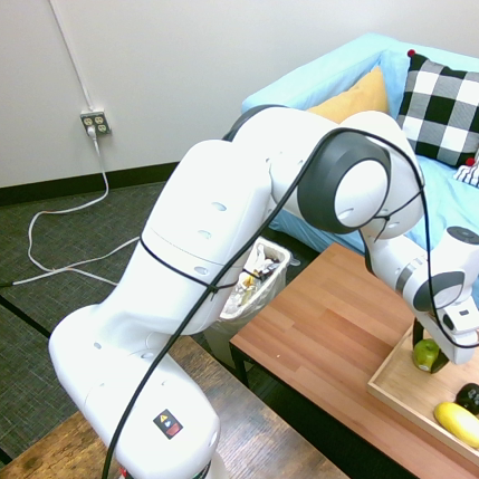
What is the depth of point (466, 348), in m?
0.84
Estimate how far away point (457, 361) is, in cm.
85.0
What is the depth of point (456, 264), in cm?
76.5
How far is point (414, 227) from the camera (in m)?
0.60
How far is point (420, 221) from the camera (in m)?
0.60
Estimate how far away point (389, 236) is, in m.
0.62
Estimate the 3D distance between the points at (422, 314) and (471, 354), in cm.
13.7
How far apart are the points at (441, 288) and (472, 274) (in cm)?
9.9
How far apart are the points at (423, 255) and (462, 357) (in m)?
0.23
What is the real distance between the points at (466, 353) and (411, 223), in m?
0.38
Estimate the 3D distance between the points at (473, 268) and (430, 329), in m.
0.19
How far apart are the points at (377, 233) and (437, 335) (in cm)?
37.9
